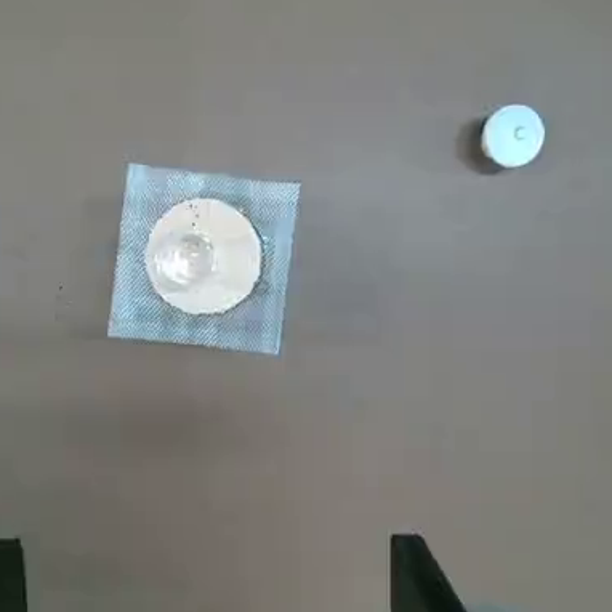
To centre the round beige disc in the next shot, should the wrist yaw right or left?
Left

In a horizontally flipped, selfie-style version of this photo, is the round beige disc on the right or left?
Right

